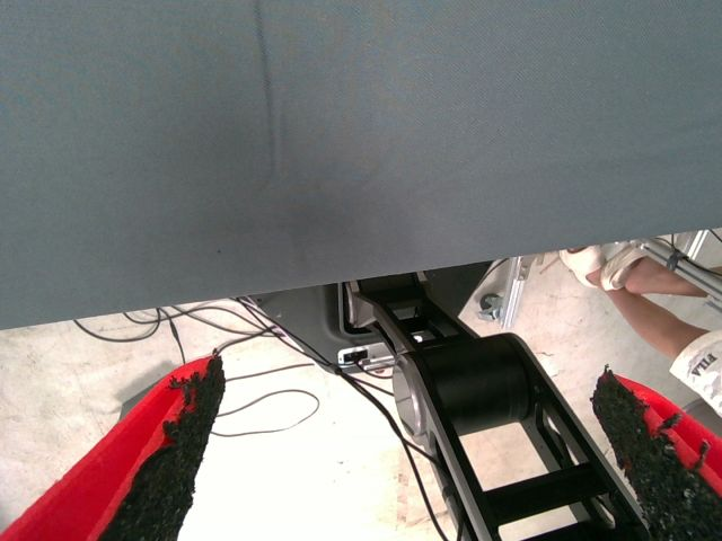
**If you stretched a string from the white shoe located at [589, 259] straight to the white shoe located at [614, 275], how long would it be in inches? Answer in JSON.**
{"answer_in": 4.8}

